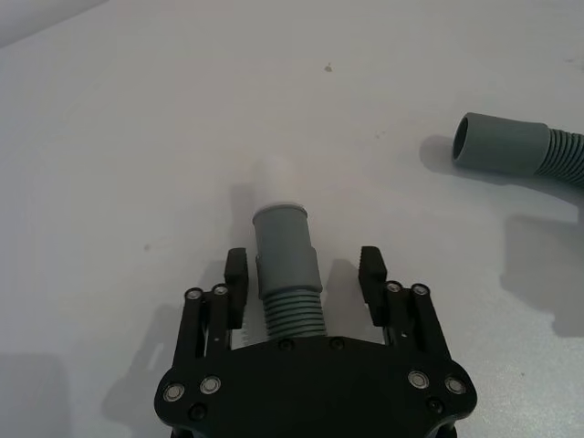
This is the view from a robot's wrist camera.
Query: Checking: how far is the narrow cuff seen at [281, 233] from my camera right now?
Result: 161 mm
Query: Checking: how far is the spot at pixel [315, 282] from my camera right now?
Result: 152 mm
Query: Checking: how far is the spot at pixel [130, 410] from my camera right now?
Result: 142 mm
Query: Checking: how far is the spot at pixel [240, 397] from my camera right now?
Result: 101 mm
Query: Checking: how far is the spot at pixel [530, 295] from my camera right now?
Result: 174 mm
